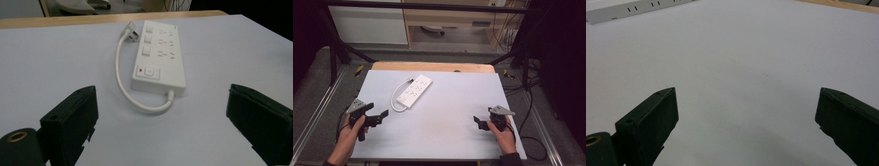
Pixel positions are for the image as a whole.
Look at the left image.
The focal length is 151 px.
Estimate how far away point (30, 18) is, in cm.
38.3
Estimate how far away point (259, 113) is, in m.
0.070
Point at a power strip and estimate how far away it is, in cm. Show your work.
Location: (159, 57)
Edges: (137, 54), (183, 62)
Size in the image = sqrt((183 - 137)**2 + (62 - 54)**2) = 47 px
Physical size ~ 8.5 cm
Distance from the camera = focal length * physical size / size in the image = 151 * 8.5 / 47 = 27.3 cm
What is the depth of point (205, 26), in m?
0.468
